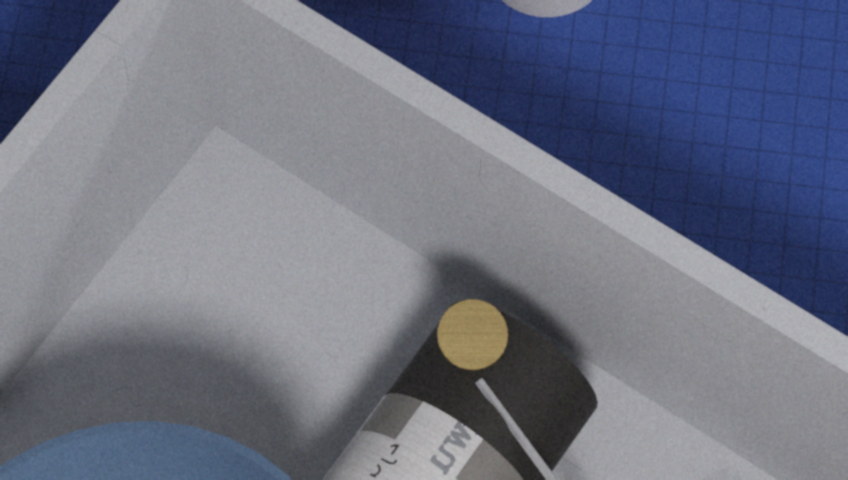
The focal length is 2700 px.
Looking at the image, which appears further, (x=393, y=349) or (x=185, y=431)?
(x=393, y=349)

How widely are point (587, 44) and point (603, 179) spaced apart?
0.181 ft

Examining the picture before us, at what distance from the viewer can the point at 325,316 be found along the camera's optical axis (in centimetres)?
94.9

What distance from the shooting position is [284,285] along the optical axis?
95.4cm

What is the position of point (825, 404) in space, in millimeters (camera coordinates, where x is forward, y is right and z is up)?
(844, 125, -51)

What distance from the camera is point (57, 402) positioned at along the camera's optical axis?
36.90 inches

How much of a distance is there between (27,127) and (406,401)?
151 millimetres

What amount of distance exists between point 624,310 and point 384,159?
0.314 feet

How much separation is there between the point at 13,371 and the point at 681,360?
23.2cm

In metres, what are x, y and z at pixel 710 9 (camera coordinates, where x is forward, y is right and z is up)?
(1.000, 0.106, 0.085)

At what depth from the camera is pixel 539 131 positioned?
3.217ft

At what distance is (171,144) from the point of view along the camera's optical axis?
0.950 metres

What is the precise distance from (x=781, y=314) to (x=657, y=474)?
0.121m

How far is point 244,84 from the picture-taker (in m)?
0.927

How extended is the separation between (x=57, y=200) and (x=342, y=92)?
0.100 meters

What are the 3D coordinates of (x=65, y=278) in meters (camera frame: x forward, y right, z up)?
(0.931, -0.124, -0.013)

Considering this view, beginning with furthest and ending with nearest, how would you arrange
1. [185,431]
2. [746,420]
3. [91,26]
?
[91,26] > [746,420] > [185,431]

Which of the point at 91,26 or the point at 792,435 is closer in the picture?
the point at 792,435

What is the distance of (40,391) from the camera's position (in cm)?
93.9

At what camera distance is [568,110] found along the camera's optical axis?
38.73 inches

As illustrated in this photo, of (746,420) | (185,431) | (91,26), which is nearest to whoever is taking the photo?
(185,431)

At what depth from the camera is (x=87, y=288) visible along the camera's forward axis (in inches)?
37.57

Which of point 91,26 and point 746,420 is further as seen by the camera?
point 91,26
